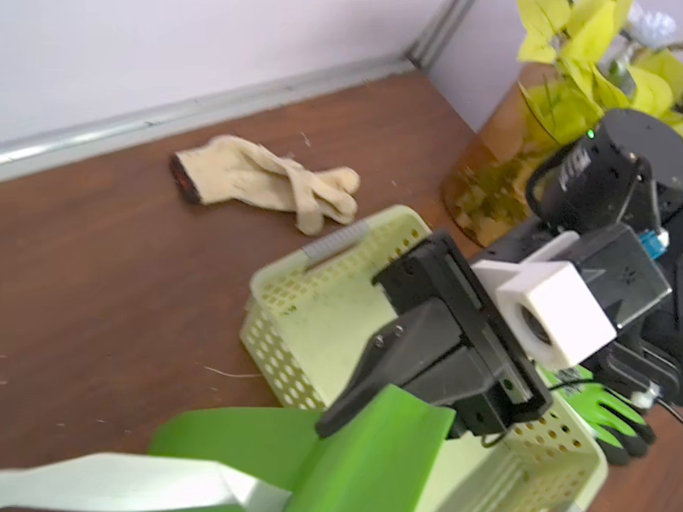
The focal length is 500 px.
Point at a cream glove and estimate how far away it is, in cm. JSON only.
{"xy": [224, 171], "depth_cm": 53.3}
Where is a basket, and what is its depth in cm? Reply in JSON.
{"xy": [505, 498], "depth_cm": 47.1}
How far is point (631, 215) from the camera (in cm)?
23.9
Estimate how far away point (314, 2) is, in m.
0.60
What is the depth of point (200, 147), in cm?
53.3
